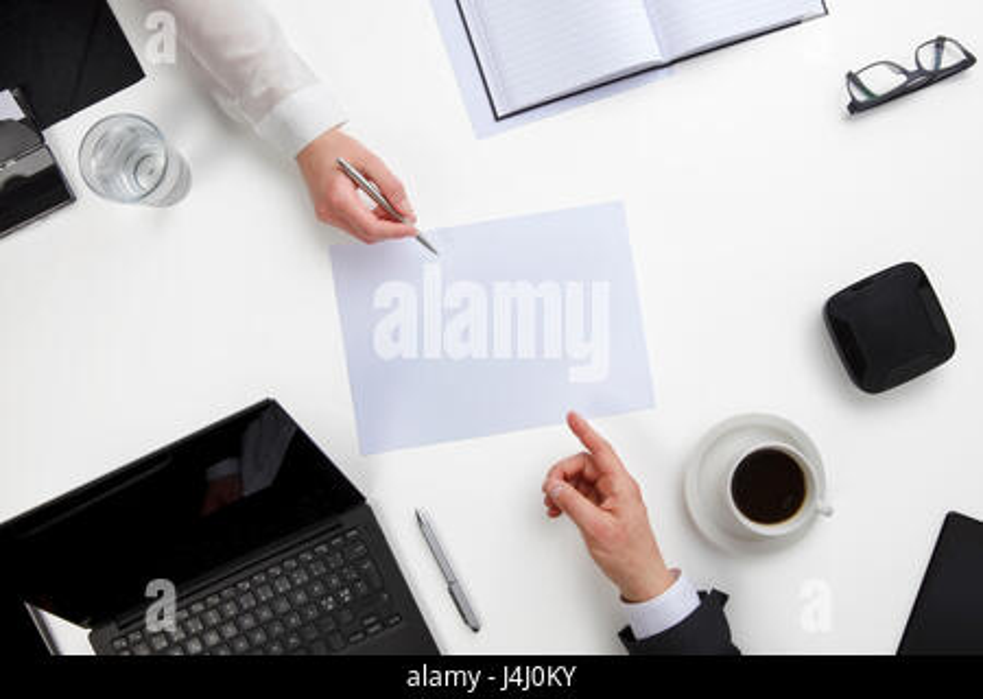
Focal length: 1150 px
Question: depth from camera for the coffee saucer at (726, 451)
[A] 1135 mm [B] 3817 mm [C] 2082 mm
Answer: A

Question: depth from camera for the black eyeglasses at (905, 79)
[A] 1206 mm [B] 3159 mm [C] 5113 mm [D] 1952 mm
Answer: A

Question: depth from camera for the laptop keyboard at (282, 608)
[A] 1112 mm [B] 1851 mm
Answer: A

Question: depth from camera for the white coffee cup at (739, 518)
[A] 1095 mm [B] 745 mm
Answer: A

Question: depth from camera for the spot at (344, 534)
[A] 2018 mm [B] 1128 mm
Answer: B

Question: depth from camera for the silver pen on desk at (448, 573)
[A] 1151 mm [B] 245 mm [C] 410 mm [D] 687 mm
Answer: A

